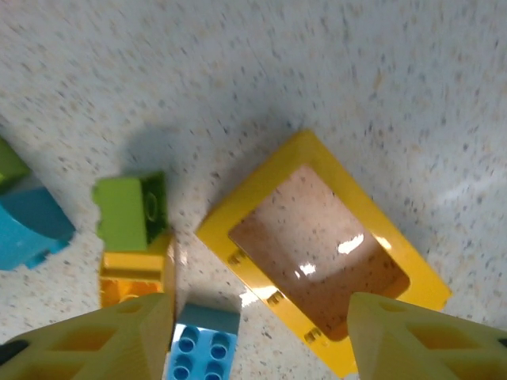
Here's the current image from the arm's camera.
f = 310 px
1. Should the TCP slide left or right to align with the small green brick at column 131, row 202?
a. right b. left
b
2. Would the hand remain short of the small green brick at column 131, row 202 following a 20 mm forward move along its axis?
a. No b. Yes
b
